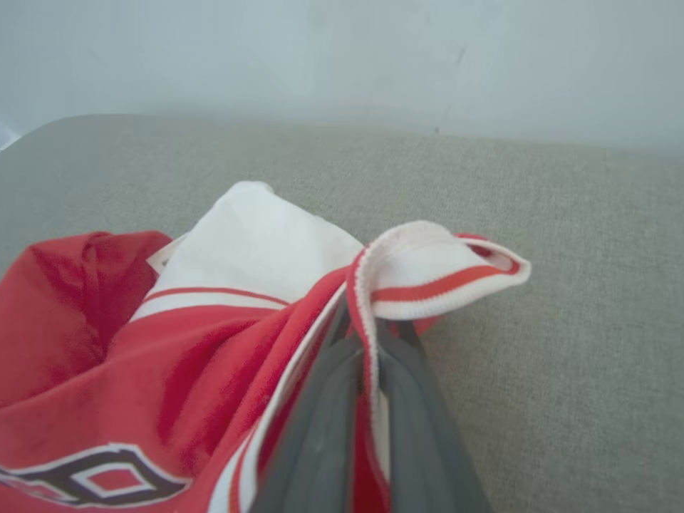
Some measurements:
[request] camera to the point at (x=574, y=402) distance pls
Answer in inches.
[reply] Roughly 5.3 in.
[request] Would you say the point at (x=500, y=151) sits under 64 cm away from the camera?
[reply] Yep.
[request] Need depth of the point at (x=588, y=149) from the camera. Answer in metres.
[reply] It's 0.240 m away.
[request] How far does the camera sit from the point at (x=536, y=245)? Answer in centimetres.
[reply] Around 19.2 cm.
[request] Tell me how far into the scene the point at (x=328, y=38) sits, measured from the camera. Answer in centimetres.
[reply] Looks like 40.1 cm.
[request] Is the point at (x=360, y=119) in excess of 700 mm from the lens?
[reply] Nope.
